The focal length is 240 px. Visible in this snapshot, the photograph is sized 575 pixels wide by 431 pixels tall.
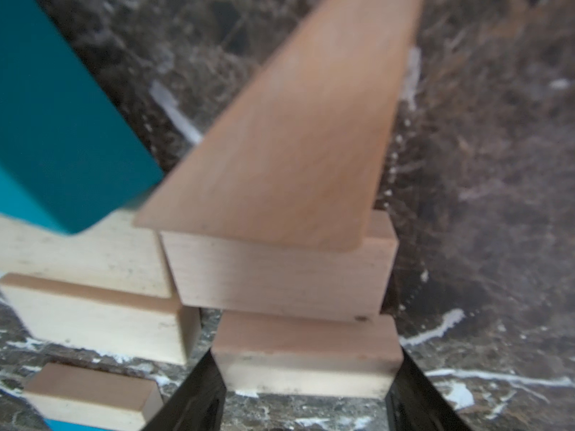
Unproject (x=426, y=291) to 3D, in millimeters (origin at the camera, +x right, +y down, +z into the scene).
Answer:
(48, 24, 80)

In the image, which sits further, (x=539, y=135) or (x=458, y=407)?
(x=458, y=407)

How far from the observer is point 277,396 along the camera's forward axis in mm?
129

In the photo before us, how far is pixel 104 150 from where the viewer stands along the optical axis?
0.057 meters

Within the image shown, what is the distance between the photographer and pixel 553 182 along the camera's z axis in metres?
0.056

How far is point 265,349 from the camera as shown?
0.077 m

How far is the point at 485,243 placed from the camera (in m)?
0.068

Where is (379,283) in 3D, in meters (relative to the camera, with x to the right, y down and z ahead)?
(0.024, 0.017, 0.062)

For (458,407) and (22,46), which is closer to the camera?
(22,46)

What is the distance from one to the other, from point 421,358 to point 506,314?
0.121 feet

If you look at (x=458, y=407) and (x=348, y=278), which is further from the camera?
(x=458, y=407)

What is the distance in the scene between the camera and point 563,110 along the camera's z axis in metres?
0.049

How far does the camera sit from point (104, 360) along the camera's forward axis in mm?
131

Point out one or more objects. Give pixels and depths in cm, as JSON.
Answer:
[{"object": "light-wood rectangular block", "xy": [298, 336], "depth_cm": 7.7}]

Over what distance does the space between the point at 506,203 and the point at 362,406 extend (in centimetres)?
11.6

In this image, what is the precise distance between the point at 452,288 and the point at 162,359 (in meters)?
0.109

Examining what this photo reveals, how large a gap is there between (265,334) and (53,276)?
68 mm

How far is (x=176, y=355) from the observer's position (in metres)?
0.093
